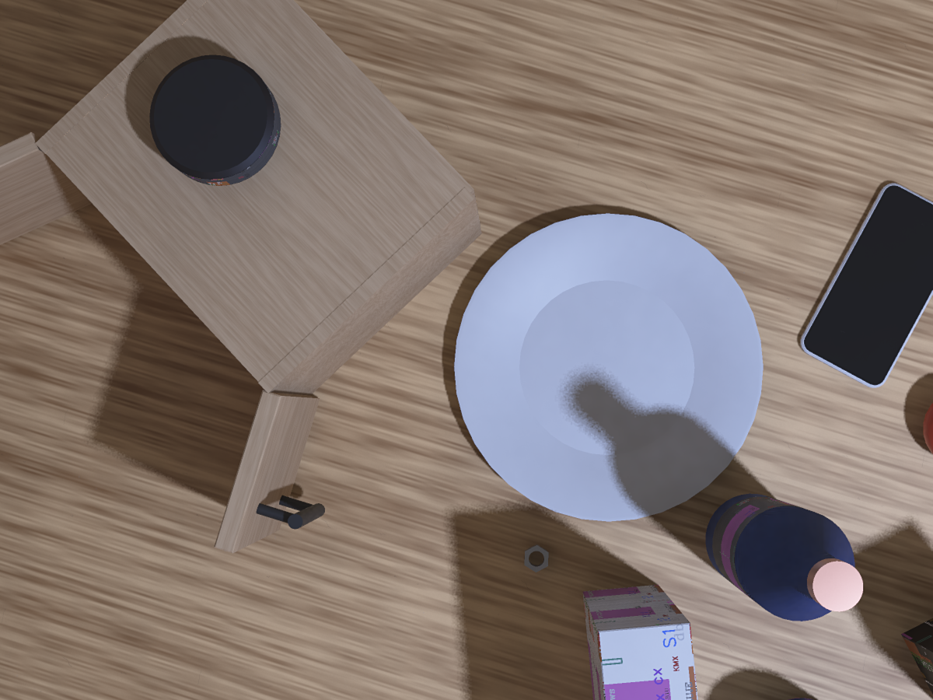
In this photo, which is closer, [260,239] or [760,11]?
[260,239]

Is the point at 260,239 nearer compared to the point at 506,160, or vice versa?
the point at 260,239

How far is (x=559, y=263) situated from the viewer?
1136 millimetres

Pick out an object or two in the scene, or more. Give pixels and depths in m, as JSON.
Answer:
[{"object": "phone", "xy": [876, 290], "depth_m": 1.129}, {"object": "nut", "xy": [533, 566], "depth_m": 1.127}]

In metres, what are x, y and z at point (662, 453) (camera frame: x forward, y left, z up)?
(1.130, -0.160, -0.084)

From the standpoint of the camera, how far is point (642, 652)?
92.6 cm

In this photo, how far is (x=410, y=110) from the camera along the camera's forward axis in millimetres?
1157

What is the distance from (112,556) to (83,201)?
0.29 m

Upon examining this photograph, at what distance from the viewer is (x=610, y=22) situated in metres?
1.16

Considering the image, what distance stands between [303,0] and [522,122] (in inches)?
8.32

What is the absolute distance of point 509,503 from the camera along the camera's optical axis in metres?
1.14

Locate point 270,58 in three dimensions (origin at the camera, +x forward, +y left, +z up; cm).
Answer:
(96.8, 13.7, 20.4)

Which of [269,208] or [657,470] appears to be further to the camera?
[657,470]

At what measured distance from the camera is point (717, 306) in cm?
112.7

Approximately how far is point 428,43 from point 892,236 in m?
0.41

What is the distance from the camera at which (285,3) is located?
0.97 meters

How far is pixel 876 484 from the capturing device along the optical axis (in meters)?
1.13

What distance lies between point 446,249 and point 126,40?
13.60 inches
